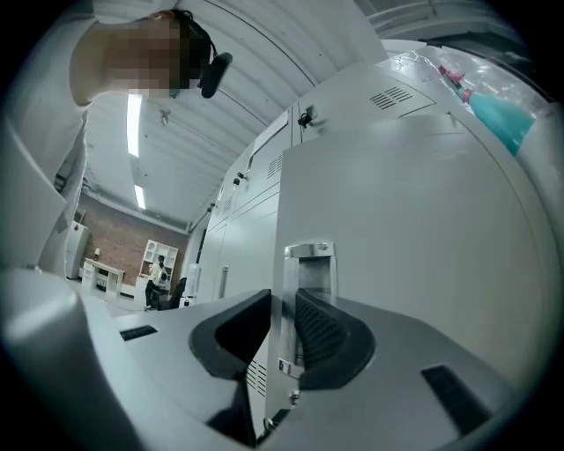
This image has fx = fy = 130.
> I want to know how far the spot at pixel x=258, y=106 is from the camera. (Unit: meters)
1.22 meters
> I want to know how far the spot at pixel x=167, y=195 is from the camera. (Unit: meters)
2.70 meters
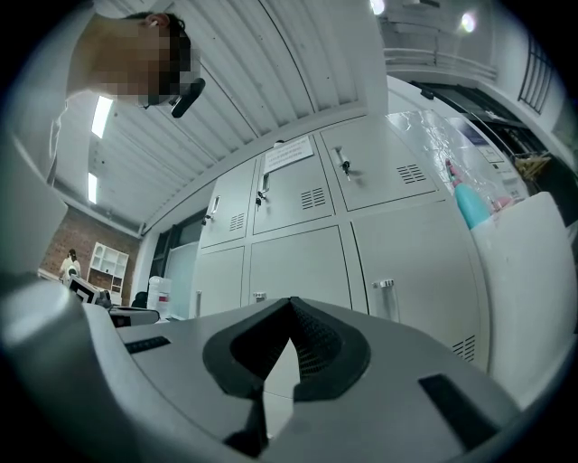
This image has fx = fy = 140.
> I want to know how far the spot at pixel x=184, y=191 is from the camera. (Unit: meters)
2.00 meters
> I want to know how far the spot at pixel x=342, y=118 is from the camera. (Unit: meters)
1.13 meters
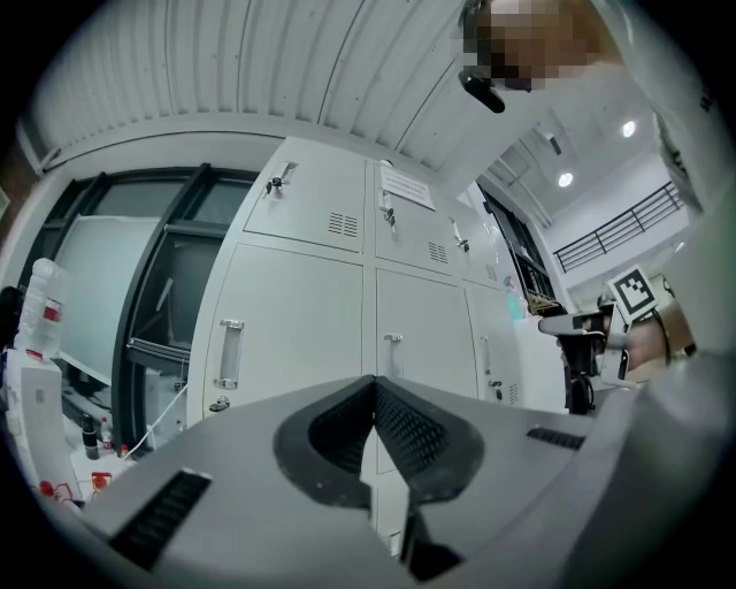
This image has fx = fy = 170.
> I want to know how far the spot at pixel x=313, y=251 is from the camera. (Unit: meters)
0.34 meters
> I want to know how far the spot at pixel x=350, y=212 is from the camera. (Unit: meters)
0.42 meters
